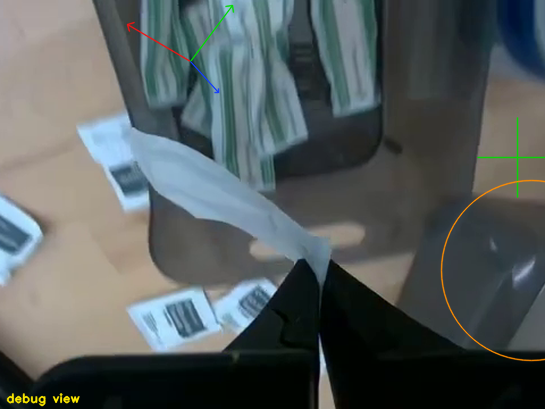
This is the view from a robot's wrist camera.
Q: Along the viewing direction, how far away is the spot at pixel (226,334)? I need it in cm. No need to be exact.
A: 28
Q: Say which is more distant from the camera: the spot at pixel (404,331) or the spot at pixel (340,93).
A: spot at pixel (340,93)
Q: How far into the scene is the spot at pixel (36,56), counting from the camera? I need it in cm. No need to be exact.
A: 19
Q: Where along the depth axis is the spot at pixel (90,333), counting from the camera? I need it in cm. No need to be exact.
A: 27
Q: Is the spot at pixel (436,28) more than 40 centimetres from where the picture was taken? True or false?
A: False
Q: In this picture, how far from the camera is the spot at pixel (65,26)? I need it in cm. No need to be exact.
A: 18
